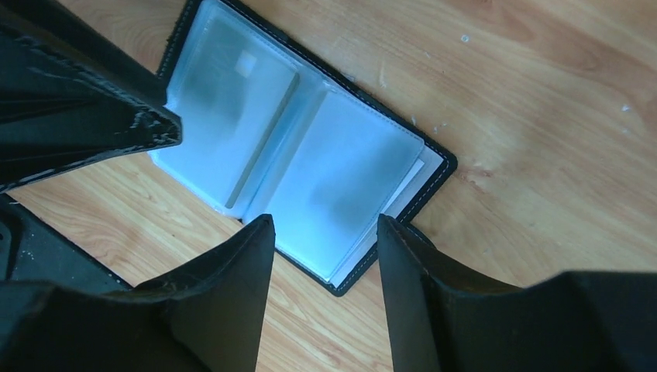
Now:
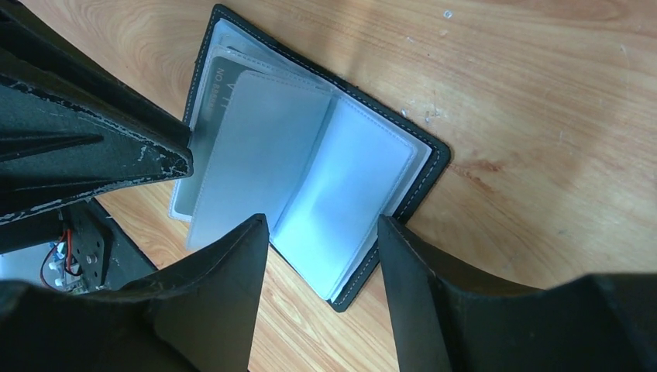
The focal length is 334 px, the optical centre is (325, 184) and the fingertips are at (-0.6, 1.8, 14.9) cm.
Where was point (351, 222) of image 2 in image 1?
[354, 216]
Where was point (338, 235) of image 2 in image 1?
[340, 227]
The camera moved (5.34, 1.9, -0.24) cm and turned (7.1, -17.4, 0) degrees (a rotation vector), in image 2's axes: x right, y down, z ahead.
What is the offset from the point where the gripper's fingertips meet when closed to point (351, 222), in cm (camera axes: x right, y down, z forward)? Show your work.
Match in image 1: (354, 216)
Lens distortion: small
With the camera's turn undone = (354, 216) rotated by (-7.1, 17.4, 0) degrees = (464, 263)
Shift in x = 464 − 351 = 113 px
Pixels from centre = 464 − 325 = 139 px
Depth = (focal length × move right − pixels from centre × move ahead) / shift = (334 × 5.34 − 139 × (-0.24)) / 113 = (1783.56 − (-33.36)) / 113 = 1816.92 / 113 = 16.1 cm
Right of the camera = (x − centre x) × depth / focal length = (351 − 325) × 16.1 / 334 = 1.3 cm
Down from the camera = (y − centre y) × depth / focal length = (222 − 184) × 16.1 / 334 = 1.8 cm
From the fingertips = (right, down, depth) − fingertips = (1.3, 1.8, 16.1) − (-0.6, 1.8, 14.9) = (1.9, 0.0, 1.2) cm
If I closed now, would that point be between the fingertips? maybe
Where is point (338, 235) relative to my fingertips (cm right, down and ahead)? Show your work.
Match in image 1: (340, 227)
Lens distortion: small
With the camera's turn undone = (340, 227) rotated by (-7.1, 17.4, 0) degrees = (448, 274)
Shift in x = 448 − 338 = 110 px
Pixels from centre = 448 − 325 = 123 px
Depth = (focal length × move right − pixels from centre × move ahead) / shift = (334 × 5.34 − 123 × (-0.24)) / 110 = (1783.56 − (-29.52)) / 110 = 1813.08 / 110 = 16.5 cm
Right of the camera = (x − centre x) × depth / focal length = (338 − 325) × 16.5 / 334 = 0.6 cm
Down from the camera = (y − centre y) × depth / focal length = (235 − 184) × 16.5 / 334 = 2.5 cm
From the fingertips = (right, down, depth) − fingertips = (0.6, 2.5, 16.5) − (-0.6, 1.8, 14.9) = (1.2, 0.7, 1.6) cm
If I closed now, would that point be between the fingertips? maybe
